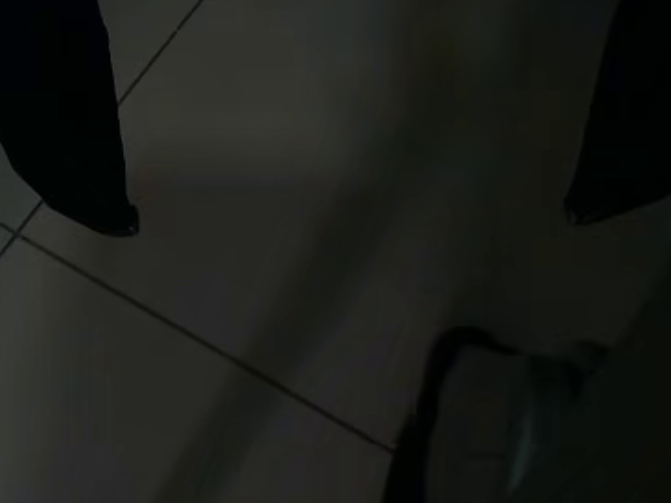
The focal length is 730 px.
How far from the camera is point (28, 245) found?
644 mm

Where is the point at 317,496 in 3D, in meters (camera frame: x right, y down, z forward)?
(-0.013, 0.188, 0.550)

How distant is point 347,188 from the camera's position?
2.142 feet

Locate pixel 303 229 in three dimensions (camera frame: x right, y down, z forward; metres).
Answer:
(-0.028, -0.019, 0.641)

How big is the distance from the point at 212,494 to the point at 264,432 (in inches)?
2.47

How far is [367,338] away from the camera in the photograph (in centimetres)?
60.0

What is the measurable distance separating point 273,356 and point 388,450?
11.9 cm

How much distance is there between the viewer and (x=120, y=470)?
0.563 m

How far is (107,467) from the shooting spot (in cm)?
56.5

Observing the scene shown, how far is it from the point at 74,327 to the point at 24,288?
0.061 meters

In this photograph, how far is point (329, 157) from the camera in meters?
0.665

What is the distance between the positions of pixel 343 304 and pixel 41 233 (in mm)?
280

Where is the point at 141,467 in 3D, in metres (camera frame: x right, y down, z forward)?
(-0.155, 0.171, 0.564)

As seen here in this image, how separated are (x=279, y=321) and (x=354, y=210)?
118 mm

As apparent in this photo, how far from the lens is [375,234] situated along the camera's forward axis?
63.5 centimetres

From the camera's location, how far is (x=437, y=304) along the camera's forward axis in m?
0.608

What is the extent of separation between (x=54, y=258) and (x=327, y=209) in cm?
24.6

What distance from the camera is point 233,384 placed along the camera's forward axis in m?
0.588
